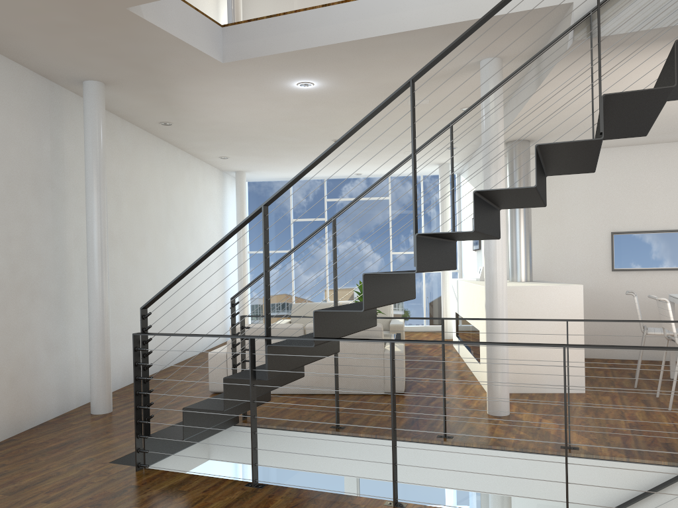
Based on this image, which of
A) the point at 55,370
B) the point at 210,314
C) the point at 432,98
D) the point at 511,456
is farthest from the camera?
the point at 210,314

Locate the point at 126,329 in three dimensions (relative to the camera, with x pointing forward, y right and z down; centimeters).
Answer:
(528, -191, 54)

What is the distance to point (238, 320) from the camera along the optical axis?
8914mm

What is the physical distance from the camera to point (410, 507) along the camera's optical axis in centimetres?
249

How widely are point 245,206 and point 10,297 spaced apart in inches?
188

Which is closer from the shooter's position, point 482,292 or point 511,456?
point 511,456

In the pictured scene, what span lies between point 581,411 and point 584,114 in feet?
7.61

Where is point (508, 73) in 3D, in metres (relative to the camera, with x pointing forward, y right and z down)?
(4.27, 1.23, -1.42)

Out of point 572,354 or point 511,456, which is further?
point 572,354

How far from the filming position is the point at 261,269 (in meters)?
9.34

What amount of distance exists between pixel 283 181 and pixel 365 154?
2380 mm

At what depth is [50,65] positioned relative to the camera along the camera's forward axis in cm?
390

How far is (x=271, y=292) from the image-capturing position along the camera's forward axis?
367 inches

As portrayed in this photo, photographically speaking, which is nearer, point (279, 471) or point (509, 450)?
point (509, 450)

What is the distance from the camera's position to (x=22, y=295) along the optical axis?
3829 millimetres

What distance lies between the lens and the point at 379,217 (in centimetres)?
915

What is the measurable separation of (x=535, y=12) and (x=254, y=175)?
19.5 feet

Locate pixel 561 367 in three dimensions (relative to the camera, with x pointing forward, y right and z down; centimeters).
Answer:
(458, 174, 77)

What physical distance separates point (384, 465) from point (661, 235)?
4.19 meters

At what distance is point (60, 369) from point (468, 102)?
12.7ft

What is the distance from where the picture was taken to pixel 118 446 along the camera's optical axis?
135 inches

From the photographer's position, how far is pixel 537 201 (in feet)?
9.42

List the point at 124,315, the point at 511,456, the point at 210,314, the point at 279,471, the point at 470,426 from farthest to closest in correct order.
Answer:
1. the point at 279,471
2. the point at 210,314
3. the point at 124,315
4. the point at 470,426
5. the point at 511,456
